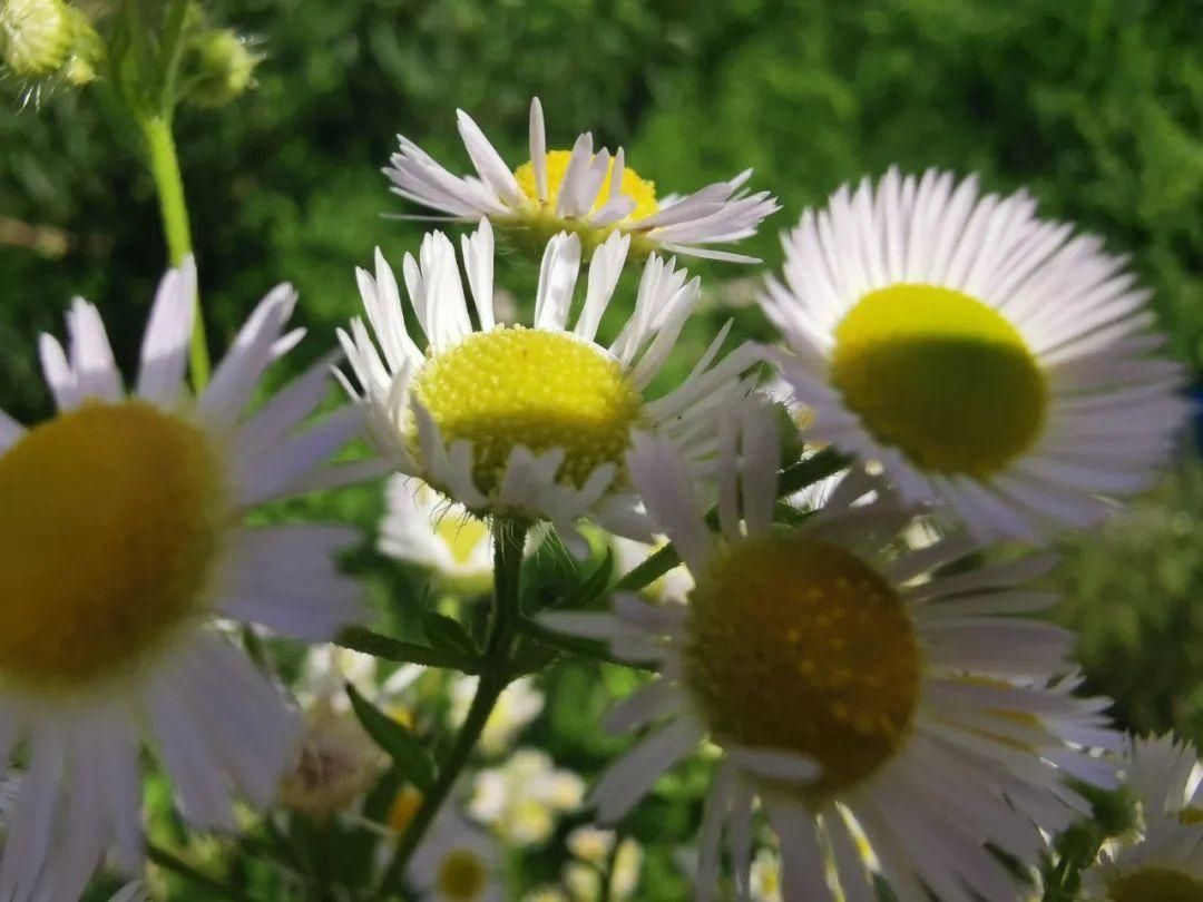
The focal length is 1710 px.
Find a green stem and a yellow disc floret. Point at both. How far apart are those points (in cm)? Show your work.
Green stem: pixel (481, 699), depth: about 6.5 cm
Yellow disc floret: pixel (803, 655), depth: about 5.7 cm
Difference across the image: about 1.2 cm
Depth difference = 6.5 - 5.7 = 0.8 cm
Total distance = sqrt(difference across the image^2 + depth difference^2) = sqrt(1.2^2 + 0.8^2) = 1.4 cm
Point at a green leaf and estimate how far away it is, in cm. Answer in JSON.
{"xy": [394, 741], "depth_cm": 6.7}
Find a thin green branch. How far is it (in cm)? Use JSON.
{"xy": [406, 650], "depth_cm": 6.2}
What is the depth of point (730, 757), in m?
0.056
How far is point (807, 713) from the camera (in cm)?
5.7
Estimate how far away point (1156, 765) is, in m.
0.069
